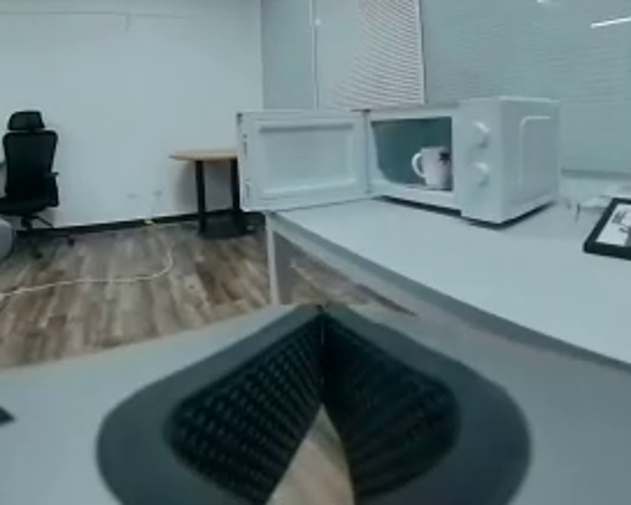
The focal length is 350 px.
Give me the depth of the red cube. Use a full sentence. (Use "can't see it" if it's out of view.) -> can't see it
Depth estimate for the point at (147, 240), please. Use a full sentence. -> In this image, the depth of the point at (147, 240) is roughly 3.0 m.
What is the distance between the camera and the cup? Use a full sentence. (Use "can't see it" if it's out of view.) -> Measured from the camera, the cup is 0.8 m away.
